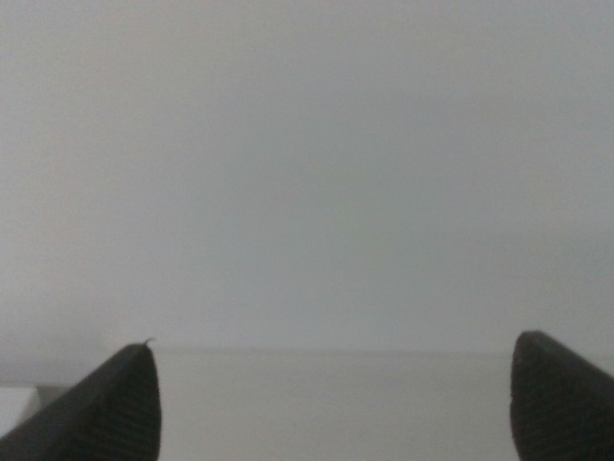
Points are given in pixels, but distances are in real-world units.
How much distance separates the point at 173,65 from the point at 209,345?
325 mm

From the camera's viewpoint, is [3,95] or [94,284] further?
[94,284]

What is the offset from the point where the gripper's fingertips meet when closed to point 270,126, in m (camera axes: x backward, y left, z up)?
(-0.452, 0.042, 0.134)

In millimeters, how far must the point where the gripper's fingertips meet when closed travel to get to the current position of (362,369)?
570

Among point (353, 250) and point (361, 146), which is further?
point (353, 250)

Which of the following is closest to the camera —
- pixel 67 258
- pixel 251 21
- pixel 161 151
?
pixel 251 21

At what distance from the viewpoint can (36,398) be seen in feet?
2.042

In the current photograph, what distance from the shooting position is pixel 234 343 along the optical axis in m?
0.692

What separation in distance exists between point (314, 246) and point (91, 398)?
540 millimetres

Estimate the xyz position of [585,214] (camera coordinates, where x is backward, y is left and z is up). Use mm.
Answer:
(-612, -295, 17)

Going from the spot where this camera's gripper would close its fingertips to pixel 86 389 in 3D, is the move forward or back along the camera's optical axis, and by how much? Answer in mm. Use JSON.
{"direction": "back", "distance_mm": 23}

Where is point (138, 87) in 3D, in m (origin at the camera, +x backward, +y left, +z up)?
(-0.554, 0.159, 0.135)

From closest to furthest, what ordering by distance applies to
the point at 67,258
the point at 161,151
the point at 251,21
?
the point at 251,21 → the point at 161,151 → the point at 67,258

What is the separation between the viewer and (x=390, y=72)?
21.59 inches

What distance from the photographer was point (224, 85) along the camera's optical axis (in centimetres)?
55.4

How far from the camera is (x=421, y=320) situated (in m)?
0.679

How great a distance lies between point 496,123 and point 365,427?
332mm

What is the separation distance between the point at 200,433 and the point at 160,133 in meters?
0.298

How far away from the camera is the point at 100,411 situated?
0.300 feet

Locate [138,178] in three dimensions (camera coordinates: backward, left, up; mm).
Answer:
(-593, 171, 53)

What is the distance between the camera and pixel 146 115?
0.565 metres

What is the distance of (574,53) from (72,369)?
0.647 meters

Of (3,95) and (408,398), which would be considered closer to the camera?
(3,95)

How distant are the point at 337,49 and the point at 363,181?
0.134 meters

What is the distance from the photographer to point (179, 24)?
1.740ft

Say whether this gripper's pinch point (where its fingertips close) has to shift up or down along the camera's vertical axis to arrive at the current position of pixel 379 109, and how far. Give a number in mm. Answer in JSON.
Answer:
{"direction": "up", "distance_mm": 149}

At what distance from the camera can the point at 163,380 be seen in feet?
2.110
